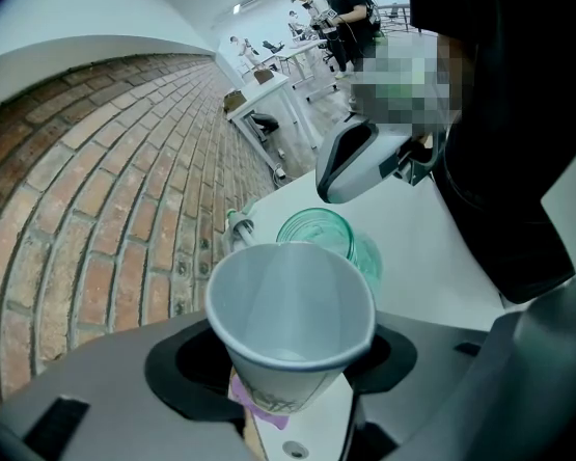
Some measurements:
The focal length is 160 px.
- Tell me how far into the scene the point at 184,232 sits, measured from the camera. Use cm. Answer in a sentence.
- The camera sees the point at 184,232 at a depth of 36.1 centimeters.
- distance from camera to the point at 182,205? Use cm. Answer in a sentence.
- The point at 182,205 appears at a camera distance of 38.8 centimeters.
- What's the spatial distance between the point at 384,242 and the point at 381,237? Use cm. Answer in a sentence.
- A straight line from the point at 384,242 to the point at 381,237 would be 1.3 centimeters long.
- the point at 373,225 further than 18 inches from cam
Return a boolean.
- False
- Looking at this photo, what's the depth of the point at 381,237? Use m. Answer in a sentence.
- From the viewpoint of this photo, the point at 381,237 is 0.307 meters away.
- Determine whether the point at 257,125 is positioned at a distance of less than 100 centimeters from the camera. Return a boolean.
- False
